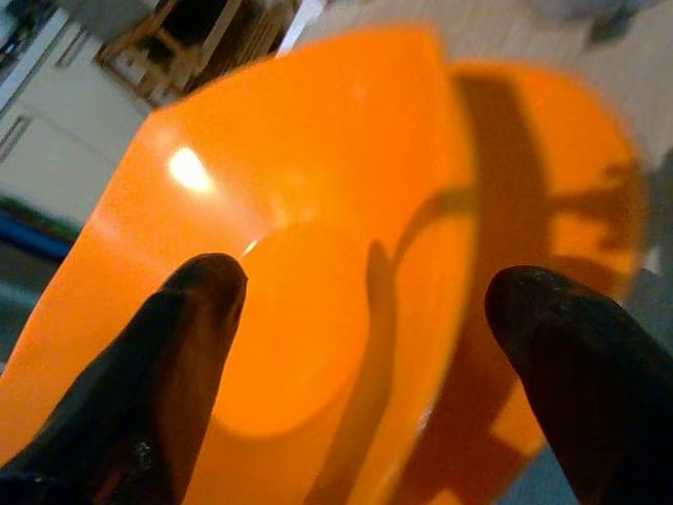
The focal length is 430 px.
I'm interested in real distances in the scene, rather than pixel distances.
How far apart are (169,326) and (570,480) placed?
0.072 m

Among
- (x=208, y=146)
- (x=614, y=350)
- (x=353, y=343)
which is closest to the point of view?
(x=614, y=350)

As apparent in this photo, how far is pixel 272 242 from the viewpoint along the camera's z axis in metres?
0.209

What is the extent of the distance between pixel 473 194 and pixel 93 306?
0.604ft

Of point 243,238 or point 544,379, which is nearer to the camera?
point 544,379

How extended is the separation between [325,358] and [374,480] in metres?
0.086

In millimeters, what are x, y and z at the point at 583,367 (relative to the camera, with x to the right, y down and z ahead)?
(40, 19, 69)

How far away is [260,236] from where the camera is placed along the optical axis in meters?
0.215

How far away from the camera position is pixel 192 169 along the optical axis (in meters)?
0.219

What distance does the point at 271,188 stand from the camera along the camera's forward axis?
0.693 ft

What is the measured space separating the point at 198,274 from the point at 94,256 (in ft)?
0.479

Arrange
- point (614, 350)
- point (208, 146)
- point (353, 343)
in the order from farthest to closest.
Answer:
point (208, 146), point (353, 343), point (614, 350)

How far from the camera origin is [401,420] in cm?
7.6

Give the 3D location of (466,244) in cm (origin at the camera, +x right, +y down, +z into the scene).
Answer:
(2.5, -0.1, 8.1)

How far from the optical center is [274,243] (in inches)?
8.16

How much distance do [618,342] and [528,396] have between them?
2.6cm

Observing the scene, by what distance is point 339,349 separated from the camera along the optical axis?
0.521 feet

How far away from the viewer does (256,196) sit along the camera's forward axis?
21.5 cm

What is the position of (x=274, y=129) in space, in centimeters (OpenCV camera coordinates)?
(-2.9, -5.5, 19.9)

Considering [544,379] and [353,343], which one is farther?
[353,343]

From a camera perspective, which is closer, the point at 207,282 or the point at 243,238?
the point at 207,282

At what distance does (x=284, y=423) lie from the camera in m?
0.157
